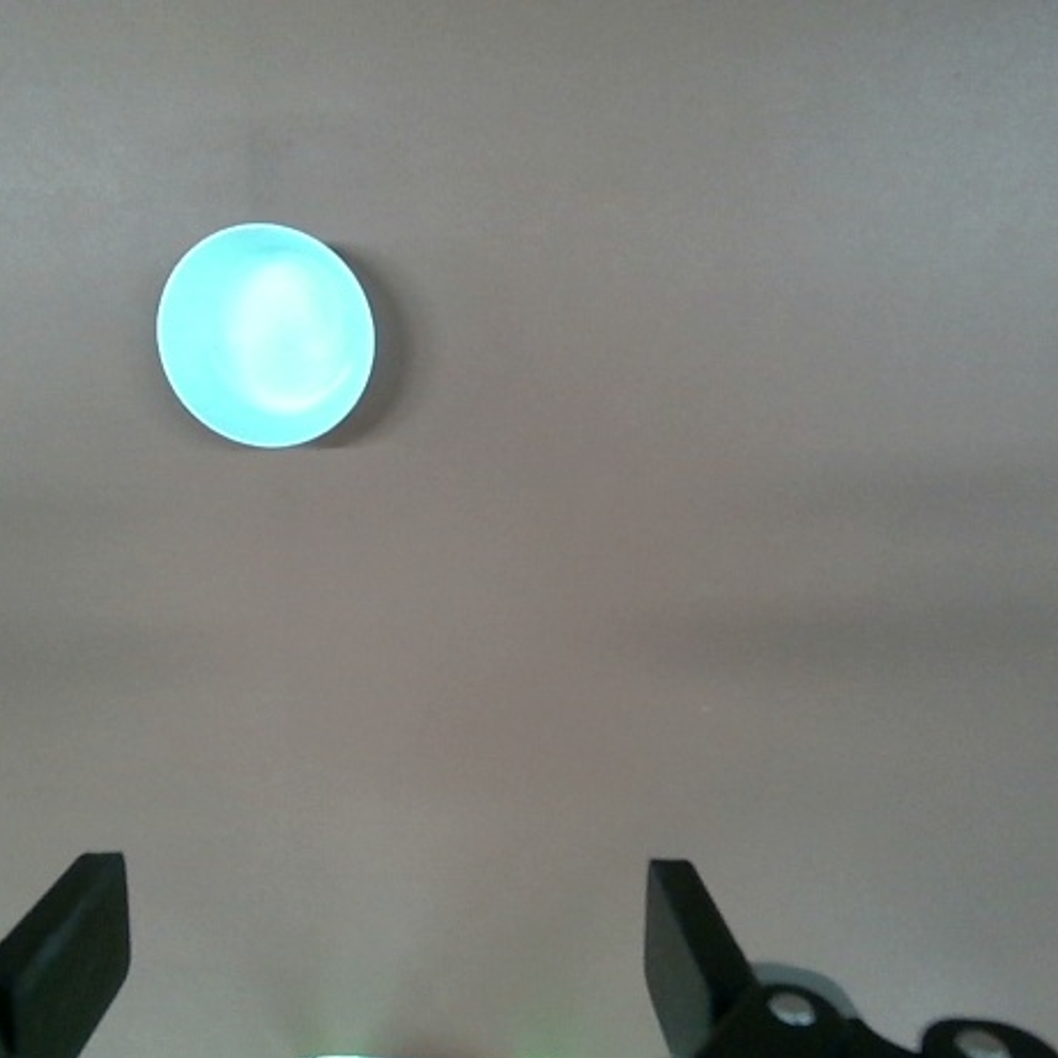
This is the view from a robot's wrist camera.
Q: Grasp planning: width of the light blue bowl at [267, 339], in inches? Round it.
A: 5 in
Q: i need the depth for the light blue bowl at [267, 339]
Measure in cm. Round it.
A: Depth: 53 cm.
